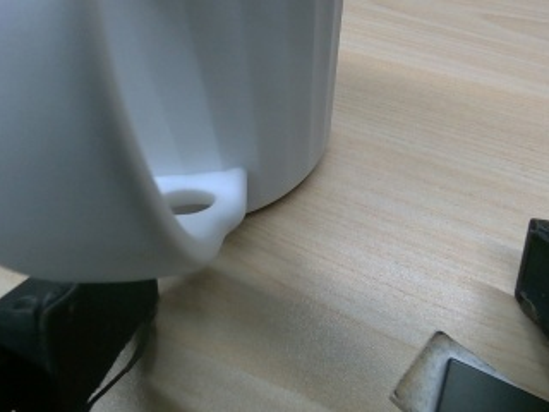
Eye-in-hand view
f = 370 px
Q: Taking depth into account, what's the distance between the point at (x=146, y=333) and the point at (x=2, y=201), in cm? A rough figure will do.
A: About 6 centimetres apart.
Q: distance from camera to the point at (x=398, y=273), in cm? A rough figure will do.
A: Estimated at 10 centimetres.
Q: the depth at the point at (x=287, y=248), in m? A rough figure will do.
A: About 0.11 metres.
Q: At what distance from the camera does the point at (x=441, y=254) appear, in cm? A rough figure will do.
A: Roughly 10 centimetres.
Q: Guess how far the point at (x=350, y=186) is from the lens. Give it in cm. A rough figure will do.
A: Somewhere near 12 centimetres.
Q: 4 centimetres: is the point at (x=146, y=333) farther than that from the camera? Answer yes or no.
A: Yes.
